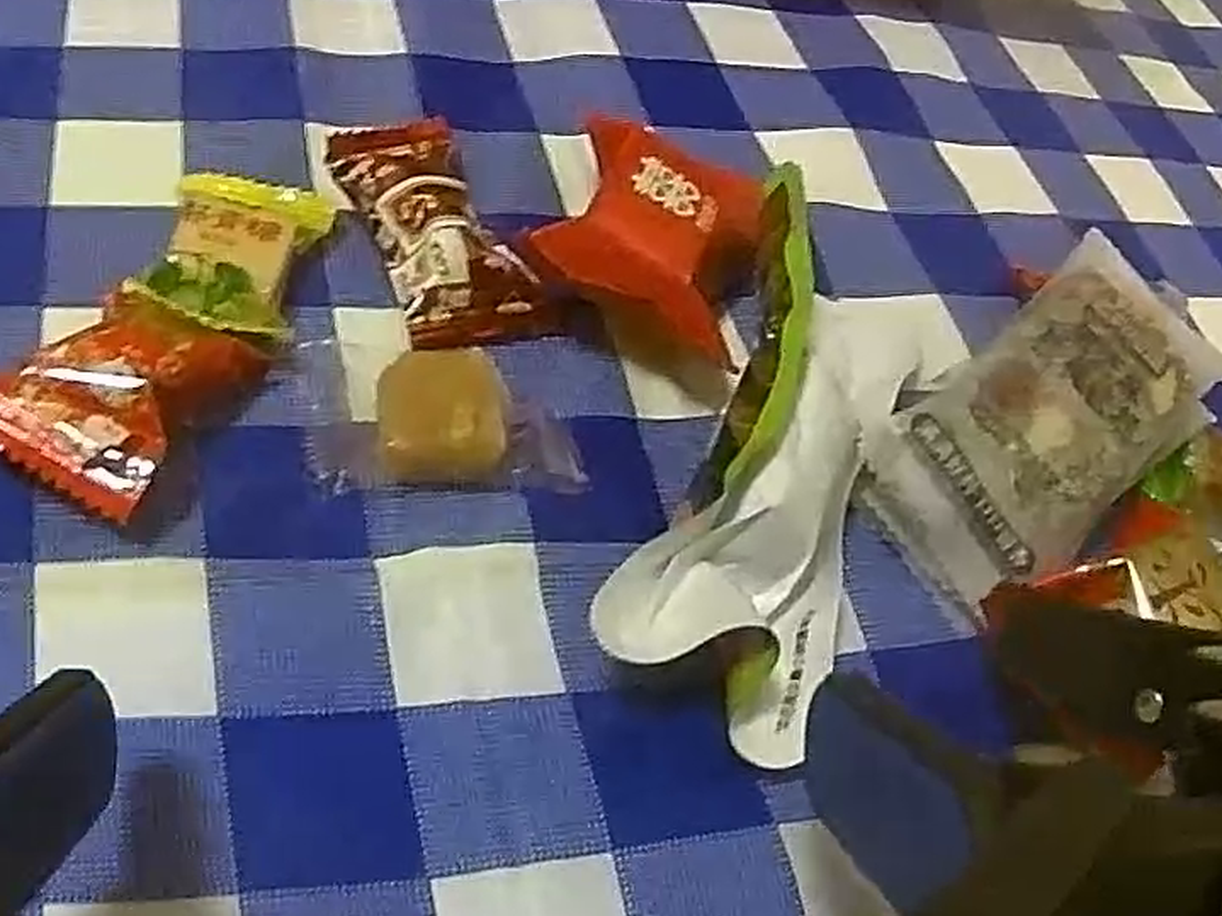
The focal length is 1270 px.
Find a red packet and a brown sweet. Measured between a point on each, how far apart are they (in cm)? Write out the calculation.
Red packet: at (665, 228), depth: about 23.6 cm
Brown sweet: at (437, 398), depth: about 21.6 cm
Offset in the image plane: about 5.3 cm
Depth offset = 23.6 - 21.6 = 2.0 cm
Distance = sqrt(offset in the image plane^2 + depth offset^2) = sqrt(5.3^2 + 2.0^2) = 5.7 cm
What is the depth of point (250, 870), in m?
0.17
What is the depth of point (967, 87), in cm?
33.6
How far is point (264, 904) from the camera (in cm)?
16.3
